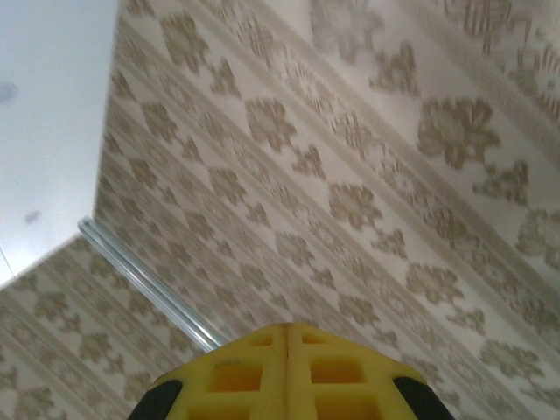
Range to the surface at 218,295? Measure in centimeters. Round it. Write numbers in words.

seventy-four centimetres

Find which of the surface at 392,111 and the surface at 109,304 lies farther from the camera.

the surface at 109,304

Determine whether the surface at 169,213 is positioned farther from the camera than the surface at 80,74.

no

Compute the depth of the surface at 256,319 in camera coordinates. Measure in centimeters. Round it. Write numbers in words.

seventy-one centimetres

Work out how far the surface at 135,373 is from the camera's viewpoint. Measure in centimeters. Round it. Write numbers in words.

seventy-eight centimetres

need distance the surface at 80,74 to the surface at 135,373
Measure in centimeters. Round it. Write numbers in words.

one hundred ninety-five centimetres

